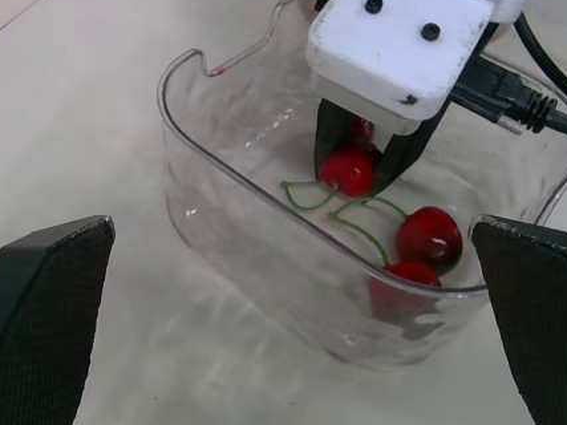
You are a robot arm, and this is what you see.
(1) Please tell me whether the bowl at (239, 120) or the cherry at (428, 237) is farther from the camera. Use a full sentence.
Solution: Seen from the camera, of the bowl at (239, 120) and the cherry at (428, 237) the further one is the bowl.
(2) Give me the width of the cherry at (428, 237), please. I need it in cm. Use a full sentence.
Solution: The span of the cherry at (428, 237) from edge to edge is 3 cm.
